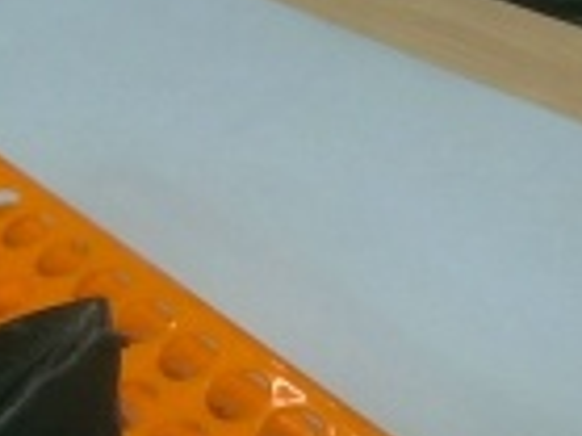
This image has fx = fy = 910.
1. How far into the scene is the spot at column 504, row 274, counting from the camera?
0.338 meters
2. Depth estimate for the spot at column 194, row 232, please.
0.387 meters
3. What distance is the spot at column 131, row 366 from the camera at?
0.270 meters
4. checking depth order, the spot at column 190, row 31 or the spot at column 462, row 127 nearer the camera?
the spot at column 462, row 127
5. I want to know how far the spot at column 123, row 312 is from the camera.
0.290 meters
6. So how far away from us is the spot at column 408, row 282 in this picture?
0.345 meters
